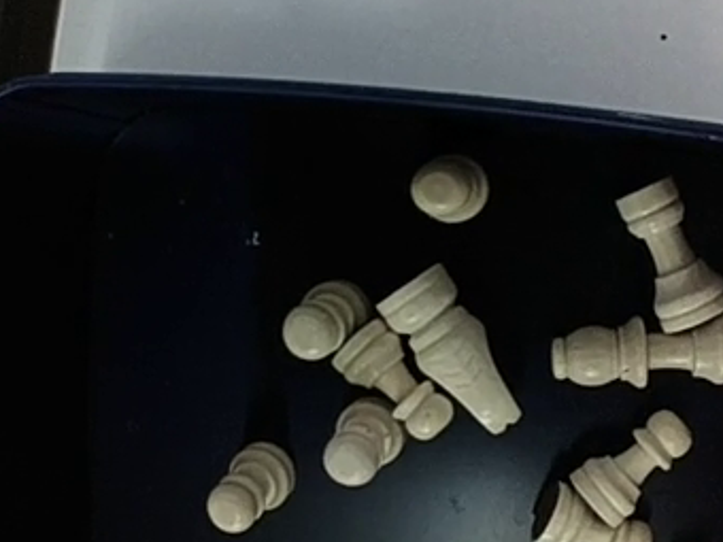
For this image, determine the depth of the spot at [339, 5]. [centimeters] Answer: about 16.7 centimeters
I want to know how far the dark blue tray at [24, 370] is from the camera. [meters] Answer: about 0.158 meters
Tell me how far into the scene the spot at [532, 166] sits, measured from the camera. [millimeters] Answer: about 159 millimeters
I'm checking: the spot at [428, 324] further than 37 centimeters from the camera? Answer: no
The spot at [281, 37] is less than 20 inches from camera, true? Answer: yes
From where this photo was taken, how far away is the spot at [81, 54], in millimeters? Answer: about 183 millimeters
